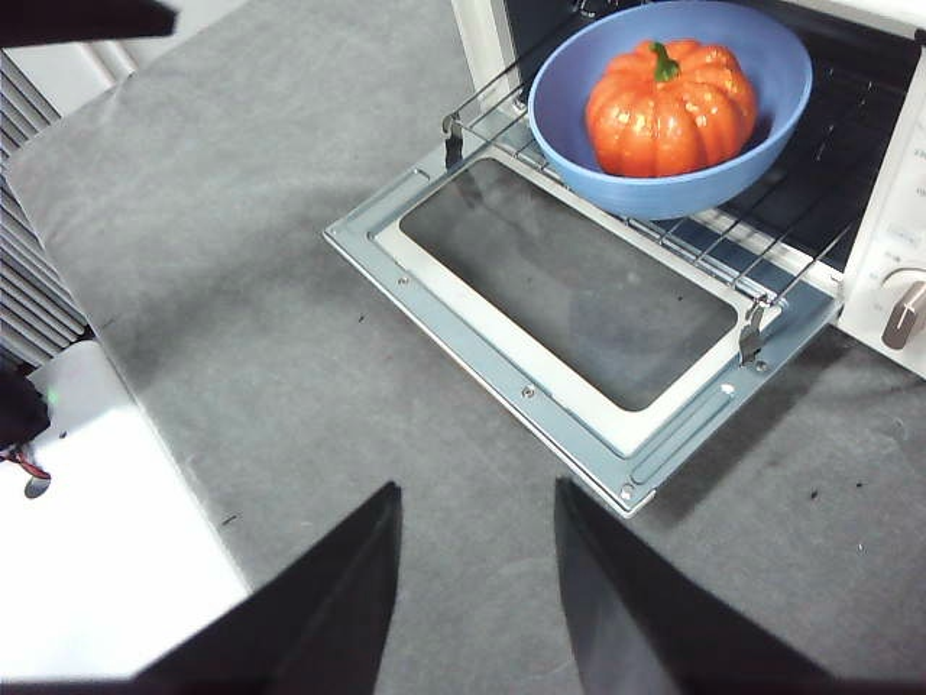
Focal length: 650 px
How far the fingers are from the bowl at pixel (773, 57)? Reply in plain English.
Straight-line range from the fingertips to the bowl at pixel (773, 57): 27.7 cm.
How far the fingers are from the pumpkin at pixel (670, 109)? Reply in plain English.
Straight-line range from the fingertips to the pumpkin at pixel (670, 109): 25.0 cm.
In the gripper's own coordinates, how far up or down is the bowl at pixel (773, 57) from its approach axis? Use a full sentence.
The gripper's vertical error to the bowl at pixel (773, 57), expressed in its own frame, is 8.7 cm up.
